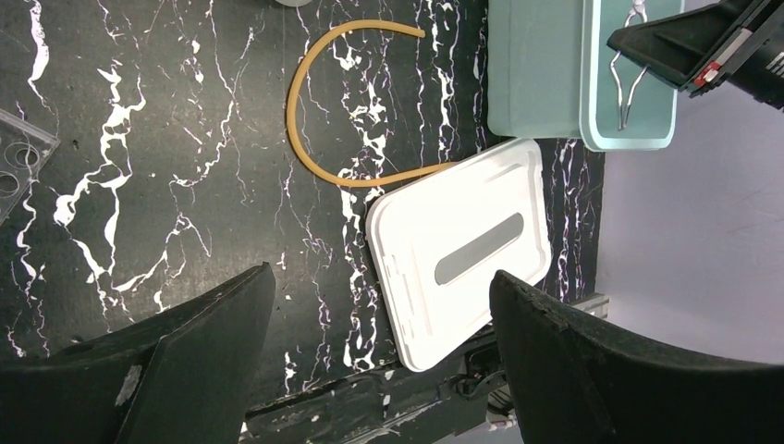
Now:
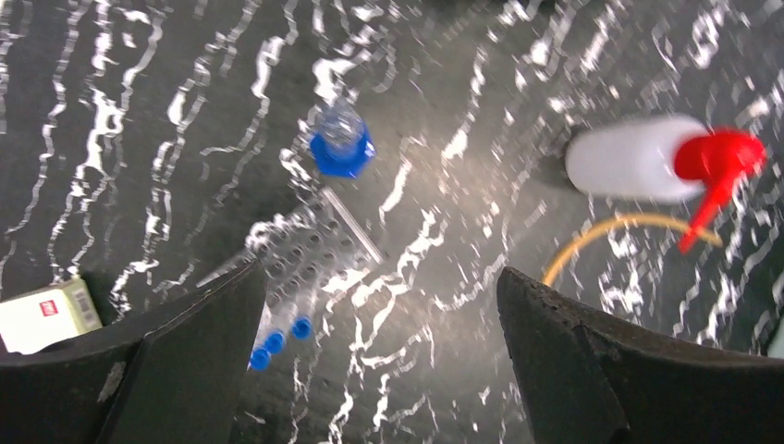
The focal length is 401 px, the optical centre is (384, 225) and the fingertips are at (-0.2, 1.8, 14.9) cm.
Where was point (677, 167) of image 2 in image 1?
out of view
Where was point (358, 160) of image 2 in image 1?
out of view
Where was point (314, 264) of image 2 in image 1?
out of view
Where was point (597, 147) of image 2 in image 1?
out of view
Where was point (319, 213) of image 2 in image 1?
out of view
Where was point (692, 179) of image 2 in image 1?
out of view
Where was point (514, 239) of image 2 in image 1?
[235, 77]
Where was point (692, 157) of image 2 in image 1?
out of view
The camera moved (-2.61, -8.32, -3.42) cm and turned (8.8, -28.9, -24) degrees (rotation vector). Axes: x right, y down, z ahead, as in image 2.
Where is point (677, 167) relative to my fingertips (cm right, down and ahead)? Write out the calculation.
Same point in image 1: out of view, so can't triangulate
Depth: about 25.6 cm
Right of the camera: about 19.0 cm
Down from the camera: about -3.8 cm
Offset = (right, down, depth) - fingertips = (19.0, -3.8, 25.6) - (-0.2, 1.8, 14.9) = (19.2, -5.6, 10.7) cm
Between the fingers? no
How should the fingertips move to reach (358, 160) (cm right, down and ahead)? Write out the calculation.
Same point in image 1: out of view, so can't triangulate
Depth: about 34.3 cm
Right of the camera = (x - centre x) * depth / focal length = (358 - 384) * 34.3 / 401 = -2.2 cm
Down from the camera = (y - centre y) * depth / focal length = (160 - 225) * 34.3 / 401 = -5.6 cm
Offset = (right, down, depth) - fingertips = (-2.2, -5.6, 34.3) - (-0.2, 1.8, 14.9) = (-2.0, -7.4, 19.4) cm
Between the fingers? no
